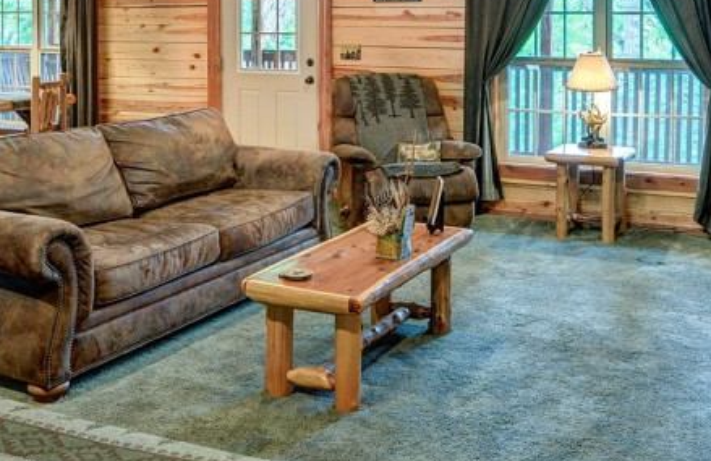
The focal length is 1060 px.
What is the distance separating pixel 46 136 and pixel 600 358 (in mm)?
2518

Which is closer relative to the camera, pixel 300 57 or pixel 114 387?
pixel 114 387

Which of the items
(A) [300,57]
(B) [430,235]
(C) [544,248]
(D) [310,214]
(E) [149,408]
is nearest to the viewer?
(E) [149,408]

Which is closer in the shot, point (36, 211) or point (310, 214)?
point (36, 211)

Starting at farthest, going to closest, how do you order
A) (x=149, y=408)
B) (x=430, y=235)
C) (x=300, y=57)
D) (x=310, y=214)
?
(x=300, y=57) → (x=310, y=214) → (x=430, y=235) → (x=149, y=408)

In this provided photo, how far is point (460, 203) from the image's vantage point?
6.46 m

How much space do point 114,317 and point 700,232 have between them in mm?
4166

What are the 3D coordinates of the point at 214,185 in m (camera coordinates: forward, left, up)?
(5.38, 0.71, 0.23)

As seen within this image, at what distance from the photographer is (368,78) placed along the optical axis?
7.29m

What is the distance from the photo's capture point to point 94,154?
4722 millimetres

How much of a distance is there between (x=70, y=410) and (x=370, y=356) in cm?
120

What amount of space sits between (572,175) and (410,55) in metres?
1.49

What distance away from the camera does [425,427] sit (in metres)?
3.51

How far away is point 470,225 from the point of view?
6.63 metres

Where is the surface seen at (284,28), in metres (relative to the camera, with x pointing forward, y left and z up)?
(8.01, 0.54, 1.53)

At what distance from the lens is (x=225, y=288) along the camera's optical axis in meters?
4.73

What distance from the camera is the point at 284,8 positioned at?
7.99 meters

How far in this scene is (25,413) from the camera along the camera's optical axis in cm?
191

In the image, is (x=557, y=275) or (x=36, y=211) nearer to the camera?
(x=36, y=211)

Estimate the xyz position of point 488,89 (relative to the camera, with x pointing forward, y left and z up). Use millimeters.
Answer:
(7213, -909, 965)

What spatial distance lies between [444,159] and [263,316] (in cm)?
224

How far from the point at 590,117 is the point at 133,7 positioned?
3.98 metres

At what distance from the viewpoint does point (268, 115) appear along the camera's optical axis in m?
8.17
